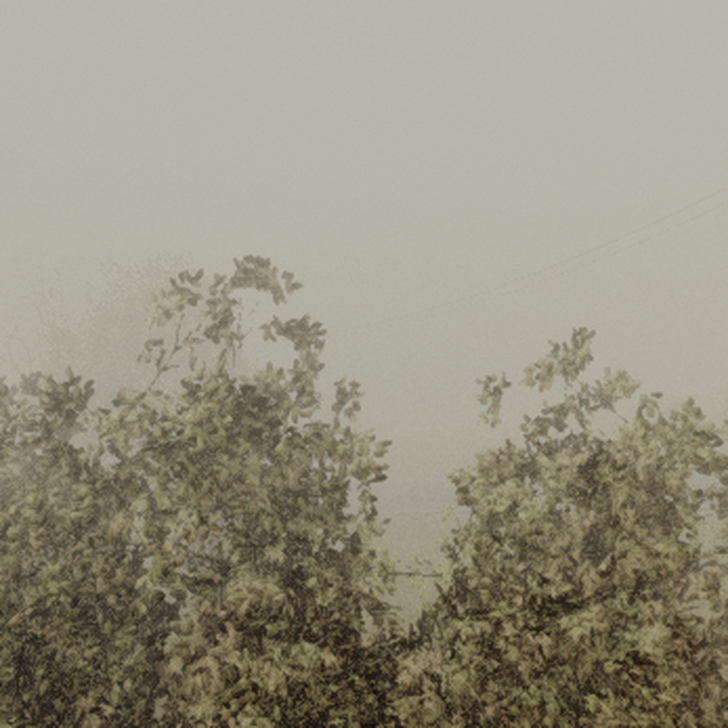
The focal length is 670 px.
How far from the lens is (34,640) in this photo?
7.18m

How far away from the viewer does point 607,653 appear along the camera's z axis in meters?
6.21

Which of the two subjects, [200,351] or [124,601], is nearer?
[124,601]

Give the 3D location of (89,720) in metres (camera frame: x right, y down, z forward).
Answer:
(-2.88, 3.72, 7.57)

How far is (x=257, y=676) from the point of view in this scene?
6.58m

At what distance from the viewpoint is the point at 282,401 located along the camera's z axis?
8341mm

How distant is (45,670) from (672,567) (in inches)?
268

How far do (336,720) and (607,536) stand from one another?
3.26 meters

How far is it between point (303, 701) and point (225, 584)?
2.32 m

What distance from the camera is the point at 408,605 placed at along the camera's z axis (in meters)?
18.3

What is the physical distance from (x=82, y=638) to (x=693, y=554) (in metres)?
7.03

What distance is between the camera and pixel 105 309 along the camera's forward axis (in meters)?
32.6

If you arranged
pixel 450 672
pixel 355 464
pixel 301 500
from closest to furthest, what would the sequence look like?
pixel 450 672, pixel 355 464, pixel 301 500

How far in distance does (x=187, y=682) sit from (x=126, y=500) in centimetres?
233

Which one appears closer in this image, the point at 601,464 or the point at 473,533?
the point at 601,464

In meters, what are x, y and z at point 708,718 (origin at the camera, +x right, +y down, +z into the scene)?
(3.35, 3.41, 6.70)

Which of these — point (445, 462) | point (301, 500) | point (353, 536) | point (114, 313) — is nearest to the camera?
point (301, 500)

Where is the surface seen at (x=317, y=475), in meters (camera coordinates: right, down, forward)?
(-0.61, 1.47, 9.31)

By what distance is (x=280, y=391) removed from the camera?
8.40 m

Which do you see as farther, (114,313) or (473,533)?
(114,313)

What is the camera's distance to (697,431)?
690 centimetres

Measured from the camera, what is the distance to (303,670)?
22.2 ft
